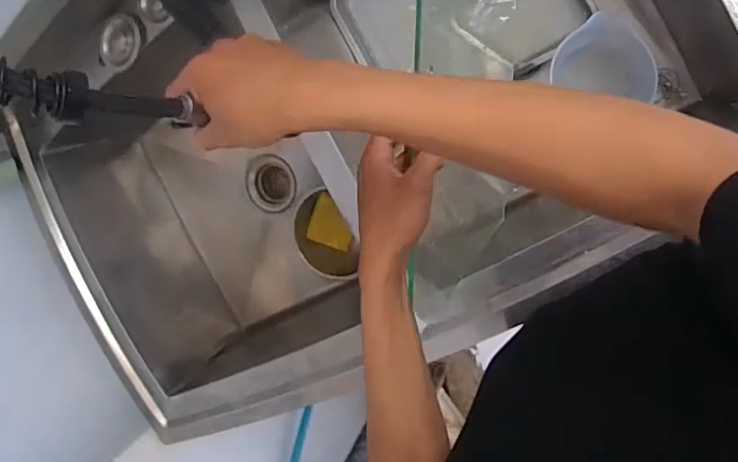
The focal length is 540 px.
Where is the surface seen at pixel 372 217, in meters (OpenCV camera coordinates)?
(0.003, -0.011, 0.444)

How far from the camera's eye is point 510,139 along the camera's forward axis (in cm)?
28.2

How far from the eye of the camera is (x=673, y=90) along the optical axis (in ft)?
2.605

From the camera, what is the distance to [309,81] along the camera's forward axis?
31.3cm

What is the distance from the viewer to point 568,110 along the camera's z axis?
0.874 ft

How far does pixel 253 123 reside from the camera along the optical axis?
1.100 feet

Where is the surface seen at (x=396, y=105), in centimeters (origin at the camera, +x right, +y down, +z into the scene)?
(1.5, -7.2, 30.4)

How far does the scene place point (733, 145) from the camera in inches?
9.16

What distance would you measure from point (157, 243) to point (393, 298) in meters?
0.764

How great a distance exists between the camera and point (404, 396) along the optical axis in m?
0.437

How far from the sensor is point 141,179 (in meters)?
1.090

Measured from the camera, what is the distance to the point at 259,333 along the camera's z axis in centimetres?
115.5

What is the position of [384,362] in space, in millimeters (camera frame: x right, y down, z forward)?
(11, 110, 441)
